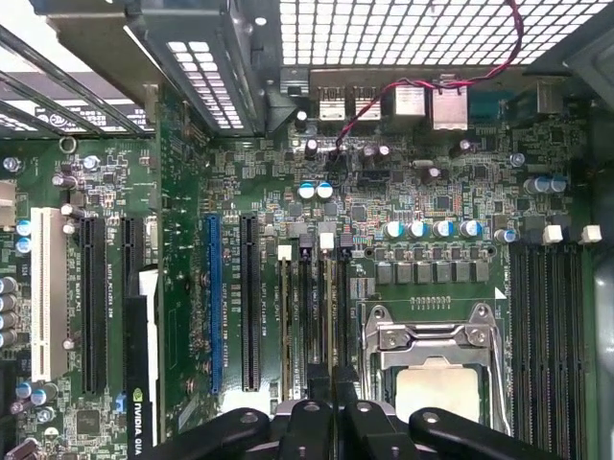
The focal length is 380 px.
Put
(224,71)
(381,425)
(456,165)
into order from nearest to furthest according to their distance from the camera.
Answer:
(381,425) < (224,71) < (456,165)

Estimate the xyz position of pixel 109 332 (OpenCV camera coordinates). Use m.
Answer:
(-0.103, 0.051, 0.198)

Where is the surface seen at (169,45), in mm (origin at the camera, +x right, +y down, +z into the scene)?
(-39, -55, 108)

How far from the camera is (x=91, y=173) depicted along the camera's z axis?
20.0cm

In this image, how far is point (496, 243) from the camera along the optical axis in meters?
0.204

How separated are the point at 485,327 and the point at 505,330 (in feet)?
0.044

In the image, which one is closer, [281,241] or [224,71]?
[224,71]

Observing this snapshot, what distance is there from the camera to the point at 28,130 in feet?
0.613

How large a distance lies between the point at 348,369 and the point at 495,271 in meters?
0.107

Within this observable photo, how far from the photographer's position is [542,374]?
0.200m

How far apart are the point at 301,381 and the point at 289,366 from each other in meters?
0.010

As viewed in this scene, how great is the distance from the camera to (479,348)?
0.645 feet

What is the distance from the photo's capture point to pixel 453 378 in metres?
0.195

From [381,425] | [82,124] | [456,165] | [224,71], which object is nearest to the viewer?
[381,425]

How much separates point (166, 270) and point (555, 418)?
21.3 centimetres

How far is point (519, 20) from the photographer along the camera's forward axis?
0.102m

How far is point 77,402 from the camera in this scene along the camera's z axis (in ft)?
0.648

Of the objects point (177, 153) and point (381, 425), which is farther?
point (177, 153)

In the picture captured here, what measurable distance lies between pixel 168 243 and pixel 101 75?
60 mm

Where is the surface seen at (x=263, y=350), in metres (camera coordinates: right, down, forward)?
(-0.022, 0.060, 0.200)

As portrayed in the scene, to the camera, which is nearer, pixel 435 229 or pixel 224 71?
pixel 224 71

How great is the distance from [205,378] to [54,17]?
14.9 centimetres

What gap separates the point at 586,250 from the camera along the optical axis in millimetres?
204
